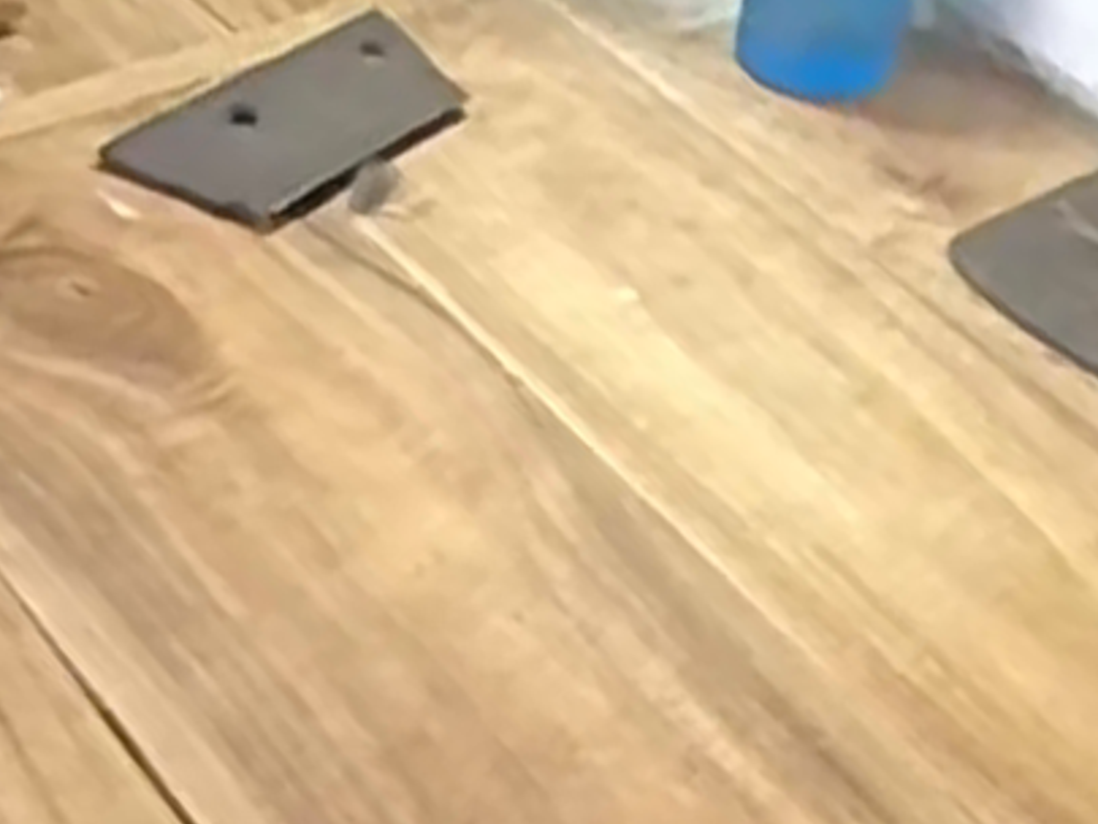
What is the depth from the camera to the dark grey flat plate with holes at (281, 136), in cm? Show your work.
Opposite edges: (131, 183), (413, 37)
True size across the view ≈ 14.8 cm
Apparent size = sqrt((413 - 131)^2 + (183 - 37)^2) = 318 px
Focal length ≈ 2000 px
Distance from the camera = focal length * true size / apparent size = 2000 * 14.8 / 318 = 93.1 cm
